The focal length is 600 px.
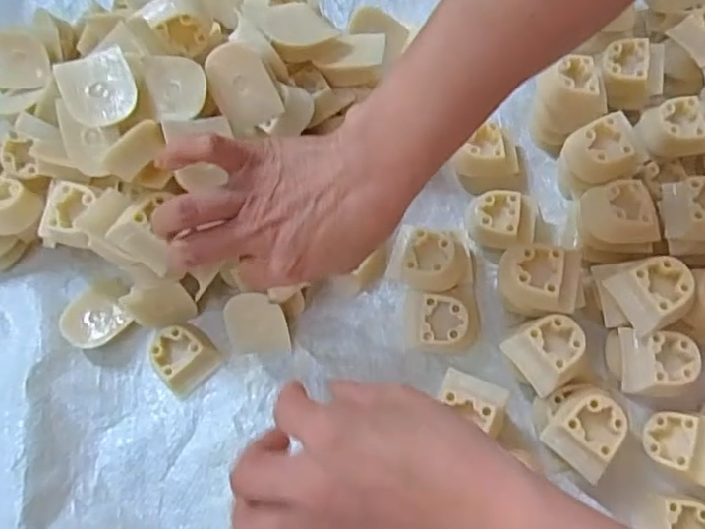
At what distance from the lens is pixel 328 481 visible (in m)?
0.250

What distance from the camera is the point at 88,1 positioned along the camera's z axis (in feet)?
1.740

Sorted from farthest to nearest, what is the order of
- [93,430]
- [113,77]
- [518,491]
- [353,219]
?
[93,430]
[113,77]
[353,219]
[518,491]

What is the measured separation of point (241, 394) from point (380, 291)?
11.3 cm

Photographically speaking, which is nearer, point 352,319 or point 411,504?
point 411,504

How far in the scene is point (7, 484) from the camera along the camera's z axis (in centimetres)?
35.6

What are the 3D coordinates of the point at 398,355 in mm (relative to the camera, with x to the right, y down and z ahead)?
(30, 59, 393)

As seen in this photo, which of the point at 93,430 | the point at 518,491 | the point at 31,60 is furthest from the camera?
the point at 31,60

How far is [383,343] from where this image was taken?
1.303 feet

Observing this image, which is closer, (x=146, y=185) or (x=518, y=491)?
(x=518, y=491)

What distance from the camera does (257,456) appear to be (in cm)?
28.3

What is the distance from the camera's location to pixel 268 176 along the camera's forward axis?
31.8 cm

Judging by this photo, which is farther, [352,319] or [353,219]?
[352,319]

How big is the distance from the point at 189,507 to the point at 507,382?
0.212 metres

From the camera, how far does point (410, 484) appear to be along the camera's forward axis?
0.788ft

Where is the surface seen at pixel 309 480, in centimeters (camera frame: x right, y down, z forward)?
(-1.8, 9.0, 25.4)

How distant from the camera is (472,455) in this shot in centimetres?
24.4

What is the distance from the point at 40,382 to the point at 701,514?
1.320 feet

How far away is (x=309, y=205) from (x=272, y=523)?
15.1cm

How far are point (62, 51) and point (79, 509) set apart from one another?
319 mm

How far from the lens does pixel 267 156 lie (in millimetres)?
320

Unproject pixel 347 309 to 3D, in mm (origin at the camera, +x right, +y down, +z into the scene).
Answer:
(-3, 30, 409)

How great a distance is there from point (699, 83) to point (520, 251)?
21.2cm
